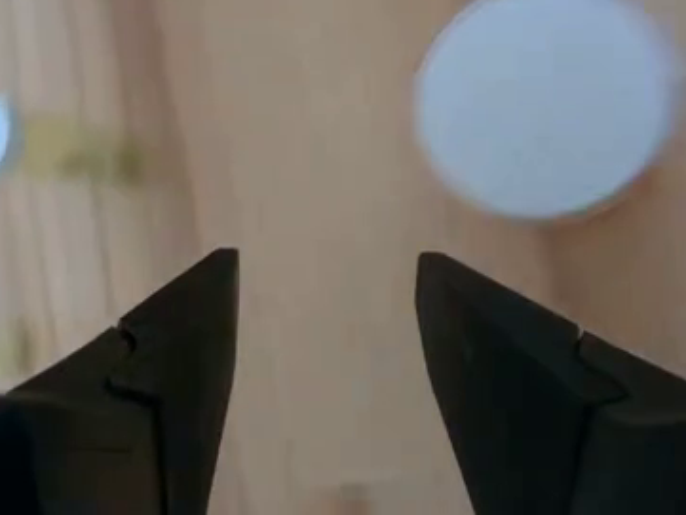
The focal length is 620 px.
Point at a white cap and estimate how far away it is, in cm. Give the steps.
Pixel: (548, 84)
Edge pixels: (452, 190), (636, 6)
Size in pixels = √((636 - 452)² + (190 - 6)²) = 260 px
Physical size ≈ 4.4 cm
Distance = focal length · physical size / size in pixels = 620 · 4.4 / 260 = 10.5 cm
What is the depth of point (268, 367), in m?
0.21
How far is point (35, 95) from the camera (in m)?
0.29
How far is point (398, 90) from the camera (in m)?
0.20
